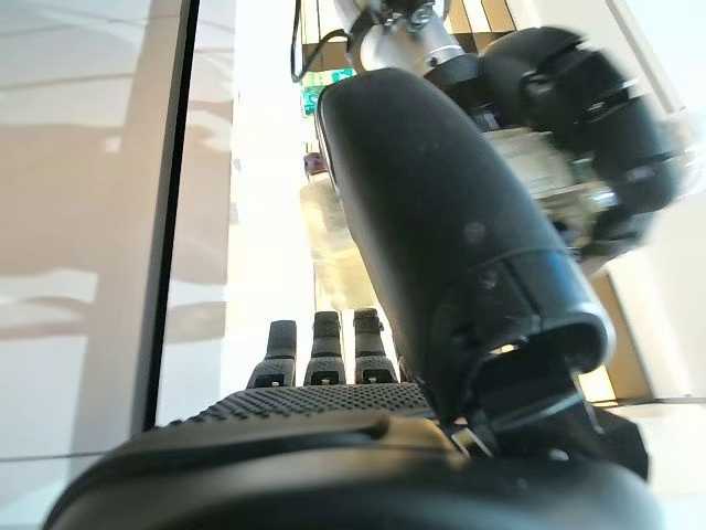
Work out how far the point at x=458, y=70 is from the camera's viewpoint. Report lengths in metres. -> 0.206 metres
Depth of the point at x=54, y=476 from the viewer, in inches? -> 9.0 inches
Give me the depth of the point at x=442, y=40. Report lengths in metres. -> 0.216 metres
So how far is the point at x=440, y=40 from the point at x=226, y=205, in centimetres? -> 18.7 centimetres
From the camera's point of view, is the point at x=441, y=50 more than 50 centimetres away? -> Nope
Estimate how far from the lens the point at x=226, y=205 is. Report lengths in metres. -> 0.260 metres
